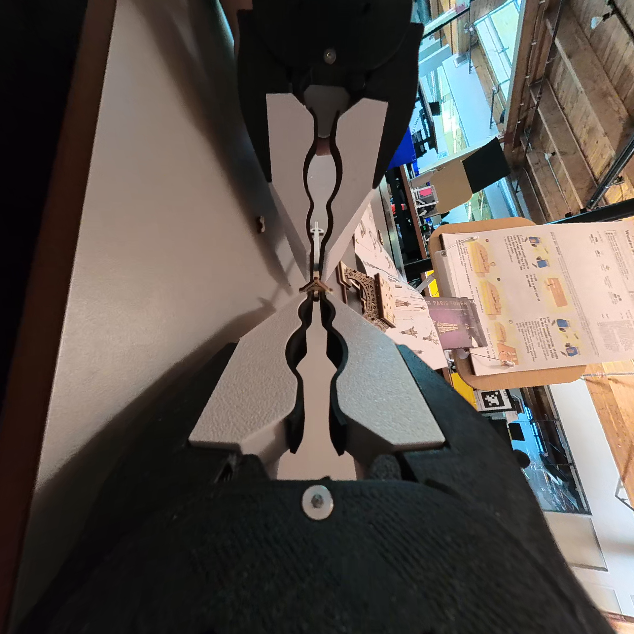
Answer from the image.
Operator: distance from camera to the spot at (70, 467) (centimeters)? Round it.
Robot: About 7 cm.
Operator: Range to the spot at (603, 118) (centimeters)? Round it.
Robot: The camera is 372 cm from the spot at (603, 118).
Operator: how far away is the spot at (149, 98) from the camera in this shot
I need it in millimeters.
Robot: The camera is 113 mm from the spot at (149, 98).
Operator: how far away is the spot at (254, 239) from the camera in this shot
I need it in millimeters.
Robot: The depth is 158 mm.
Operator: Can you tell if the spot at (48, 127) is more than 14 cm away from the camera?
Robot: no
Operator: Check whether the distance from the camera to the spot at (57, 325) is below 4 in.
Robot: yes
